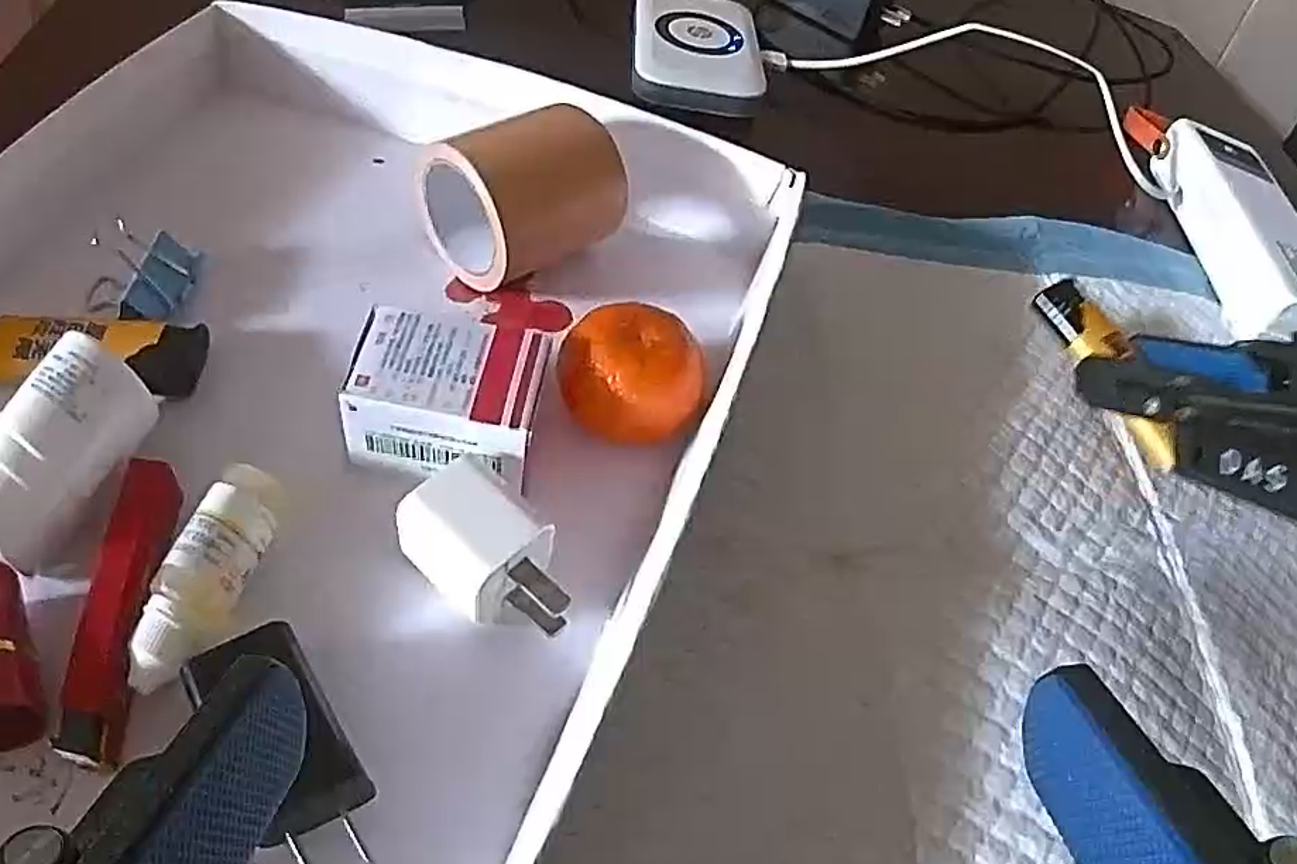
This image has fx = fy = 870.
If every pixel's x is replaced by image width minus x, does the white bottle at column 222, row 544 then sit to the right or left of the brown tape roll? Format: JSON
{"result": "right"}
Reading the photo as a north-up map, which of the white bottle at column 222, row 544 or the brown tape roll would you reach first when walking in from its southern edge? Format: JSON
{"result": "the white bottle"}
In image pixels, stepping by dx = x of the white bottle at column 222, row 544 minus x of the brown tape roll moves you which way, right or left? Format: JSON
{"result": "left"}
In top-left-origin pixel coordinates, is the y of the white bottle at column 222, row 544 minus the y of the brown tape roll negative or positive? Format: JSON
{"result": "positive"}
